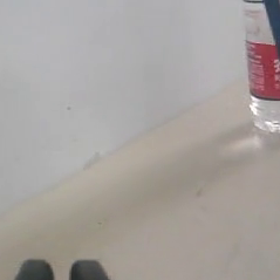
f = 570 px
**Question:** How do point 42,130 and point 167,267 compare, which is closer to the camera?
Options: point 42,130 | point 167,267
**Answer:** point 167,267

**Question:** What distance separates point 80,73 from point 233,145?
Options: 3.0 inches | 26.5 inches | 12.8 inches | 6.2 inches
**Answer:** 6.2 inches

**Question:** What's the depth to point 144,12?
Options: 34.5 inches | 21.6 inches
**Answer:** 21.6 inches

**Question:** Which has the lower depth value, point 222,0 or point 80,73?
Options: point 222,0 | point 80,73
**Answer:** point 80,73

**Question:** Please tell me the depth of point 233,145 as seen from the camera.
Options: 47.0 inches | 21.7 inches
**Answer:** 21.7 inches

